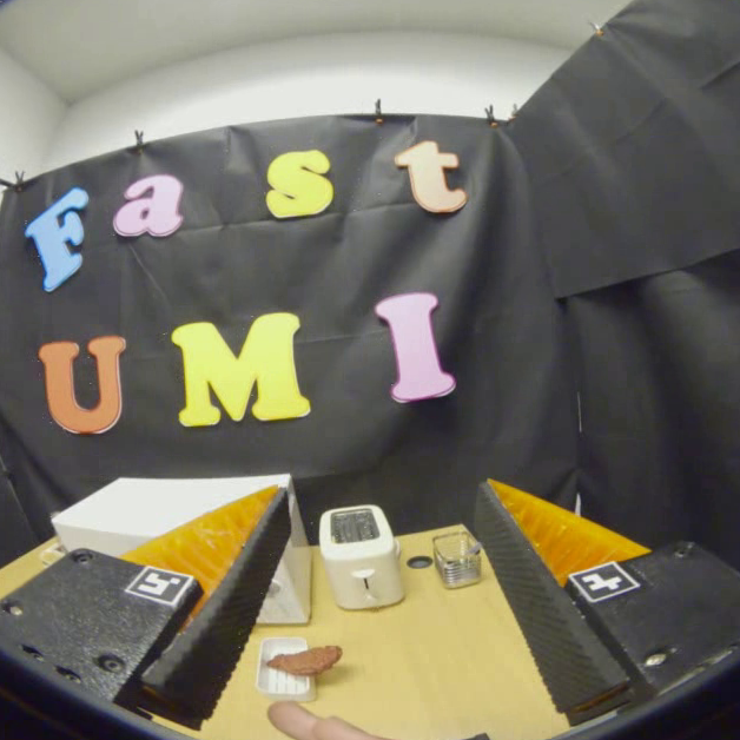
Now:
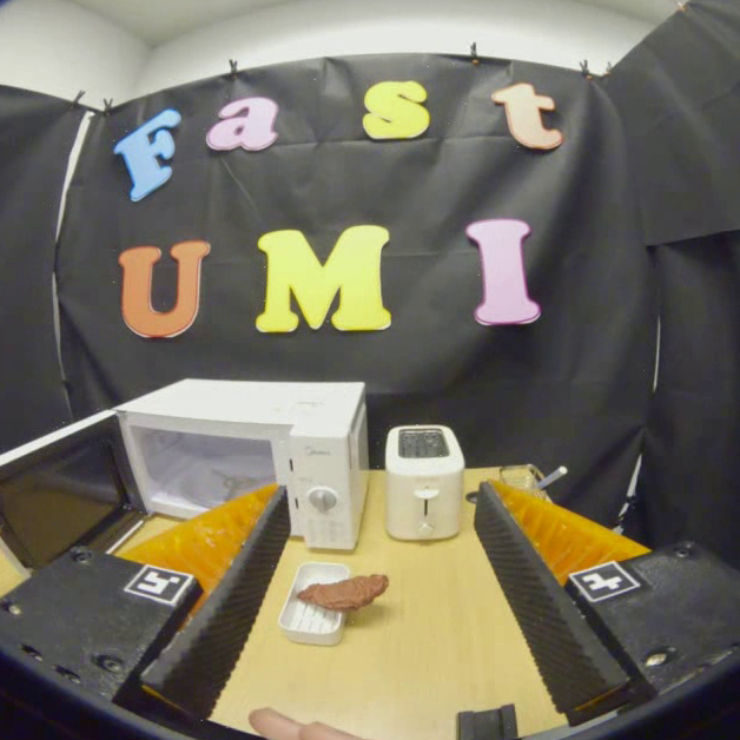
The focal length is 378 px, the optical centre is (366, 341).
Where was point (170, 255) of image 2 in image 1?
[87, 350]
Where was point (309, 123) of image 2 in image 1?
[213, 203]
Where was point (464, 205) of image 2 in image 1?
[372, 282]
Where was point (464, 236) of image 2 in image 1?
[374, 315]
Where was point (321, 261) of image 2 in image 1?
[234, 353]
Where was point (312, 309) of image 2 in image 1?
[232, 401]
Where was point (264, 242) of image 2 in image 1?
[177, 335]
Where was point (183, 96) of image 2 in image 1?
[90, 172]
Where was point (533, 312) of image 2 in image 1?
[448, 384]
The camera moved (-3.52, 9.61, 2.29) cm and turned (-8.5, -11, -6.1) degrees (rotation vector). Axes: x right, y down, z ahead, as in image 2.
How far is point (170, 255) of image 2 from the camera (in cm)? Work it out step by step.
Match in image 1: (87, 350)
Lens distortion: too large to triangulate
Depth ≈ 96.3 cm
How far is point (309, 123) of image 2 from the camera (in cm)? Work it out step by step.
Match in image 1: (213, 203)
Lens distortion: too large to triangulate
Depth ≈ 93.4 cm
